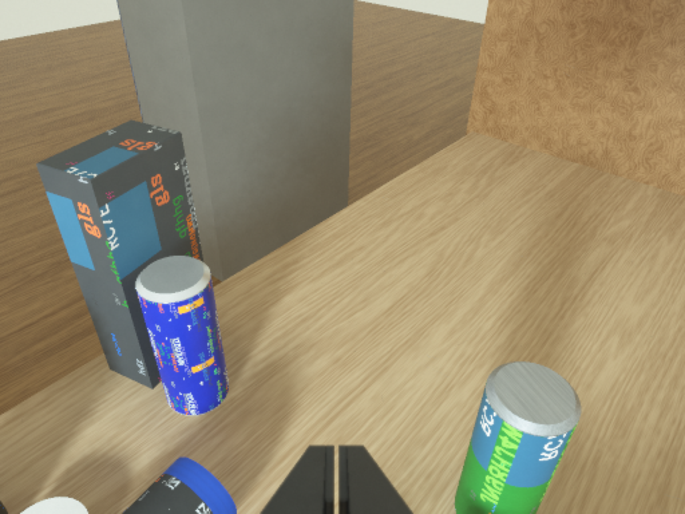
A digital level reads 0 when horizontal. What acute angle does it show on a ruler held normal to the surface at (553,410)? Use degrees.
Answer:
Approximately 90°
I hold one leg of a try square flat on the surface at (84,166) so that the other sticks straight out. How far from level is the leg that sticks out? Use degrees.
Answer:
Approximately 90°
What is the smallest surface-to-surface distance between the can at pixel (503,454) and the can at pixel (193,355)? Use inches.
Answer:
Approximately 8 in
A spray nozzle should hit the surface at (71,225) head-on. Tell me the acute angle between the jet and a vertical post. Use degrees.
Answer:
Approximately 90°
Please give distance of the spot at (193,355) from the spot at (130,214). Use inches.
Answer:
Approximately 4 in
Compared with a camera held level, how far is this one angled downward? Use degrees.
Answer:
Approximately 36°
